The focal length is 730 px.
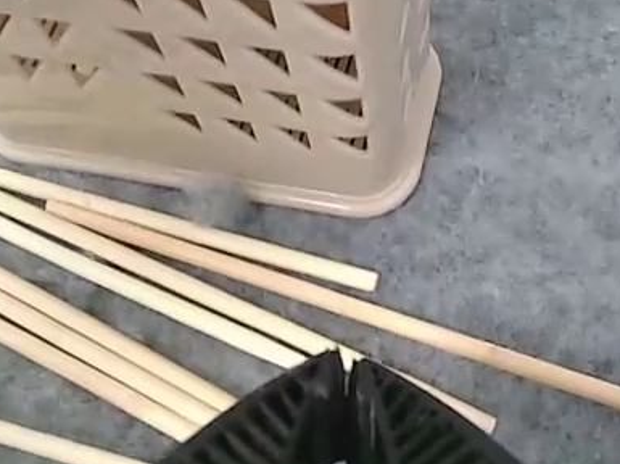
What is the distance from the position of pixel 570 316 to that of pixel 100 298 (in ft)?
0.43

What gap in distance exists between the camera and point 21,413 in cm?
20.2

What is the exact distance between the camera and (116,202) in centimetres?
22.4

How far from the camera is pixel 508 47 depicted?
23.5 cm

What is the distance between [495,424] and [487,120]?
0.09 metres

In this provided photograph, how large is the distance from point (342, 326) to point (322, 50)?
77 millimetres

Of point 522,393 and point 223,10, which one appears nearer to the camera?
point 223,10

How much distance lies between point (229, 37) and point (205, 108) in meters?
0.03

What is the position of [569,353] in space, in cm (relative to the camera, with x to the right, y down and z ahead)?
(6.8, 3.2, 18.7)

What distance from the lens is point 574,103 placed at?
0.727 ft

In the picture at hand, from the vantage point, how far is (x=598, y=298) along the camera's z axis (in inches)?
7.55

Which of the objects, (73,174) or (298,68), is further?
(73,174)

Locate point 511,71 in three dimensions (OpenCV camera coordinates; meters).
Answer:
(0.064, -0.051, 0.231)

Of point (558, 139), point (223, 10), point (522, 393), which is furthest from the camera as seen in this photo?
point (558, 139)

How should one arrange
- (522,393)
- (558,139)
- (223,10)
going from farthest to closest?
(558,139) > (522,393) > (223,10)

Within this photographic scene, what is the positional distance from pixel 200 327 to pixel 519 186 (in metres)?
0.10

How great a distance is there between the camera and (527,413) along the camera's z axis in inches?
7.16

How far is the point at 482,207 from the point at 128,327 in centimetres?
10.6

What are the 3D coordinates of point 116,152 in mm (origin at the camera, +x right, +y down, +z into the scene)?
(-57, -23, 222)

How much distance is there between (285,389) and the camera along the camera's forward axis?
4.81 inches

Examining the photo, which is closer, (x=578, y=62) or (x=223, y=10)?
(x=223, y=10)

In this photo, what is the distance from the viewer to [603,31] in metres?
0.23

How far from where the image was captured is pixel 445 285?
0.657ft
